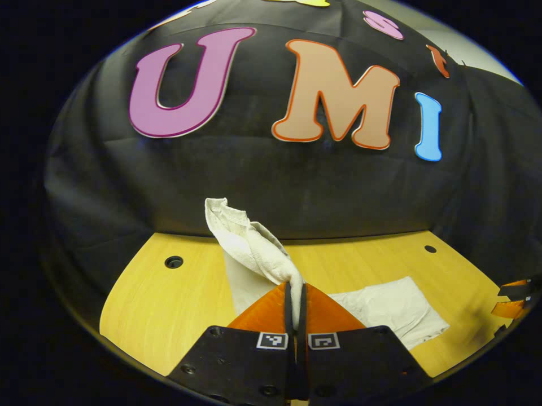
> For this image, determine the depth of the wooden table seen at 163,304. Round it.
approximately 27 cm
> i need the depth for the black booth wall seen at 276,180
Round it.
approximately 42 cm
> What's the range from the camera to the surface at 283,255? Round it.
approximately 16 cm
> I want to know how far the pale trousers seen at 389,307 is from the camera. Round it.
approximately 25 cm
> Please verify whether the lens is less than 20 cm from the surface at 173,112.
no
